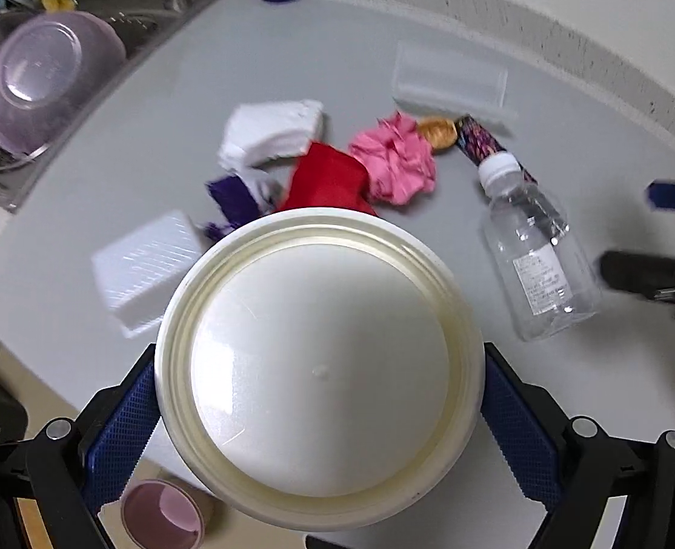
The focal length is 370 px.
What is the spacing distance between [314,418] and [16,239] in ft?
0.978

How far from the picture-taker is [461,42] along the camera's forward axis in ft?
1.185

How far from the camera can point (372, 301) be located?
0.360ft

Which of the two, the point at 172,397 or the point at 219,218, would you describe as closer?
the point at 172,397

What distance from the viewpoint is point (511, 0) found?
32.3 cm

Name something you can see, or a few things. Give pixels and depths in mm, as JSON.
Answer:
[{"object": "round lid", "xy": [318, 371], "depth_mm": 103}]

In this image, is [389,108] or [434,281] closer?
[434,281]

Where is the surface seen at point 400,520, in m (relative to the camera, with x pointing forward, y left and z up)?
(0.180, -0.038, -0.144)

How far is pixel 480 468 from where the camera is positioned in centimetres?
19.4

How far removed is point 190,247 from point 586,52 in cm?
50.0

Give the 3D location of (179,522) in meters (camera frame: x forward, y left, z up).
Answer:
(0.780, 0.415, -0.683)

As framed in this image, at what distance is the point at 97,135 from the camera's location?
270 mm

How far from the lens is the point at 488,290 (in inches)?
9.47

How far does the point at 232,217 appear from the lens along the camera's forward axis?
0.732 ft

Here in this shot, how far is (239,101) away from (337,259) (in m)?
0.248

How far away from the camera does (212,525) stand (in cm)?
82.0

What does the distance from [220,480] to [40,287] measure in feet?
0.760

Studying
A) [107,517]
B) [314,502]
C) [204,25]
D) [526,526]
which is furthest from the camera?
[107,517]
